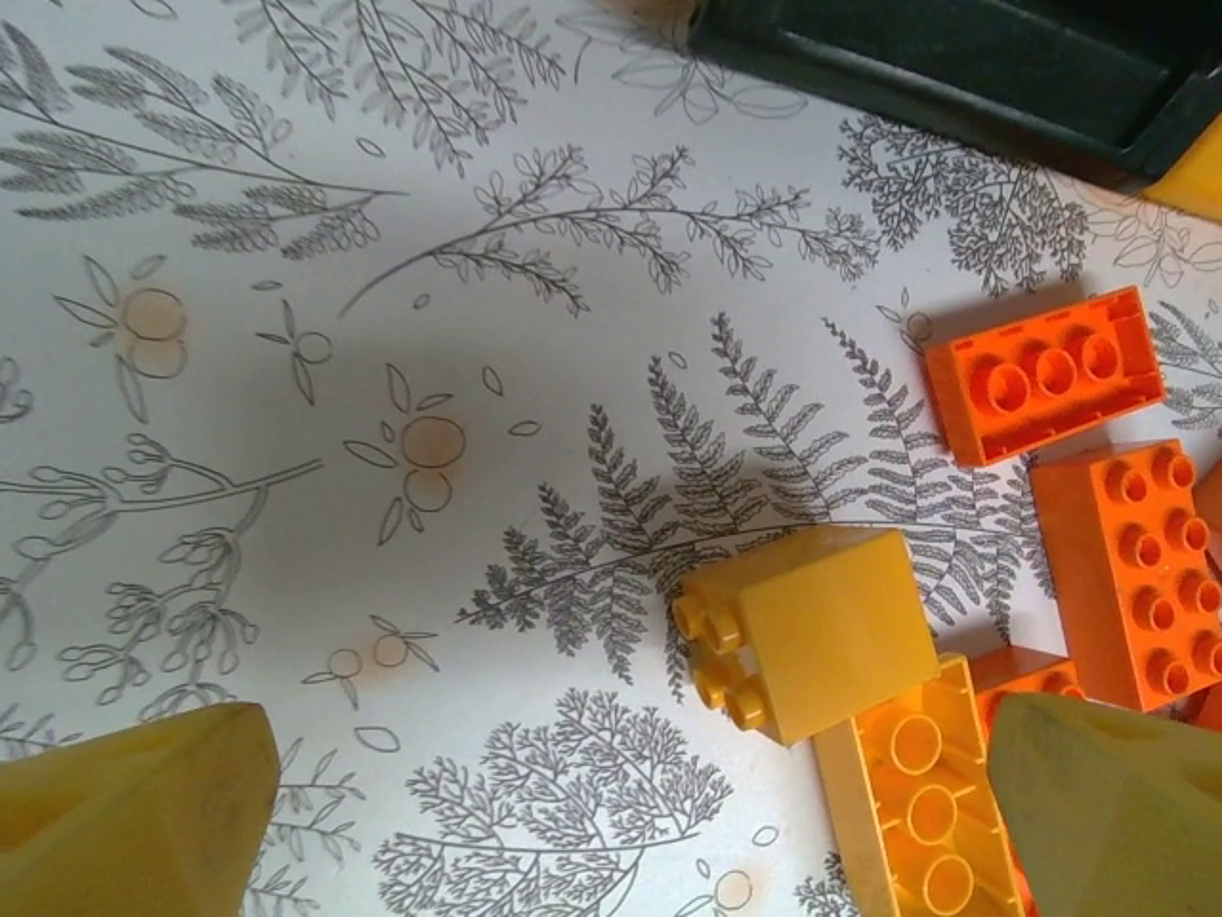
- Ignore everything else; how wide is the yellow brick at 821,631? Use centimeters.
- 5.0 centimetres
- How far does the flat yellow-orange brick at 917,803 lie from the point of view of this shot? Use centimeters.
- 16.4 centimetres
